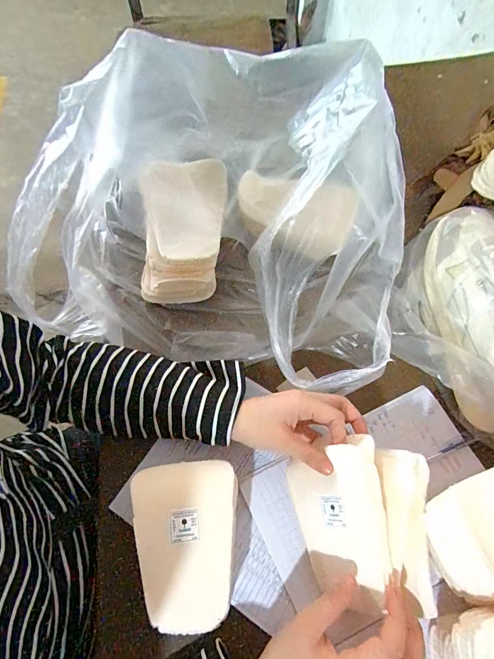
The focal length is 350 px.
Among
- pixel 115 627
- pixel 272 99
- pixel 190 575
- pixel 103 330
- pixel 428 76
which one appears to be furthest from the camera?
pixel 428 76

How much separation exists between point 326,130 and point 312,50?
0.438 feet

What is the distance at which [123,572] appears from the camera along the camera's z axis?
372 mm

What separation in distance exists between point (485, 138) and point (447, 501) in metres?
0.461

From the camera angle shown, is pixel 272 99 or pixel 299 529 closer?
pixel 299 529

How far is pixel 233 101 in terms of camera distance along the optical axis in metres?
0.520

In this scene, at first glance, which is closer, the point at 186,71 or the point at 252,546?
the point at 252,546

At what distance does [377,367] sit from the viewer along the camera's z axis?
14.33 inches

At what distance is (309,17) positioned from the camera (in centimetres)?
139.7

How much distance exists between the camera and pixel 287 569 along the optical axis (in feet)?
1.137

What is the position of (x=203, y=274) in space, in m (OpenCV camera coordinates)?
(-0.055, -0.067, 0.449)

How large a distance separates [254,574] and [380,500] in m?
0.156

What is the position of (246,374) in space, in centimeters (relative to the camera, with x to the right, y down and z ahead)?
(-0.2, 5.6, 42.9)

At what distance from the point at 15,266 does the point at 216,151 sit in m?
0.291

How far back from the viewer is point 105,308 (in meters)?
0.463

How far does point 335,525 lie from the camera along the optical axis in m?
0.325

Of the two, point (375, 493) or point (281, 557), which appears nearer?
point (375, 493)

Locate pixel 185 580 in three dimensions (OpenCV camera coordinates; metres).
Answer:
(-0.056, 0.228, 0.302)

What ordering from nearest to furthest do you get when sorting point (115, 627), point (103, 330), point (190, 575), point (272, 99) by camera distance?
point (190, 575) → point (115, 627) → point (103, 330) → point (272, 99)

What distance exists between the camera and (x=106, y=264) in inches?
19.16

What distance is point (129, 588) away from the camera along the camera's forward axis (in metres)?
0.364

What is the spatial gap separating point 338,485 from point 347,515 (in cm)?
2.6

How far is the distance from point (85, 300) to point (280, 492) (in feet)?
1.110
